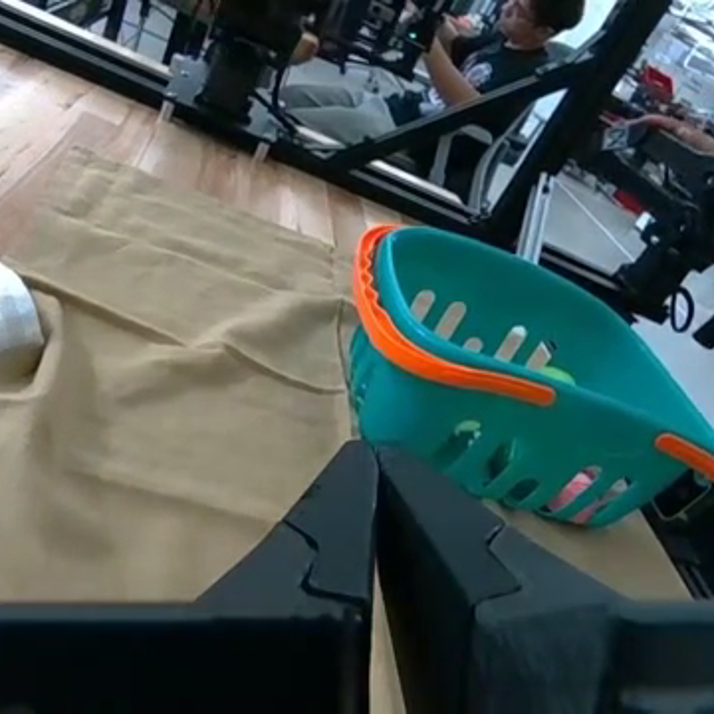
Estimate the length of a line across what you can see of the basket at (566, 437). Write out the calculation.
Actual size: about 20.3 cm
Edges: (358, 306), (684, 469)
Size in pixels = sqrt((684 - 358)^2 + (469 - 306)^2) = 364 px
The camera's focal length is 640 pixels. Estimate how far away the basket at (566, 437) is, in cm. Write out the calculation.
Depth = focal length * actual size / size in pixels = 640 * 20.3 / 364 = 35.7 cm
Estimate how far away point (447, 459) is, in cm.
36.1
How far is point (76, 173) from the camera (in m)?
0.496
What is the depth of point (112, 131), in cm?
59.2
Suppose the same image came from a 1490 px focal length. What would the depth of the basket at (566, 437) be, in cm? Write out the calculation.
Depth = focal length * actual size / size in pixels = 1490 * 20.3 / 364 = 83.1 cm
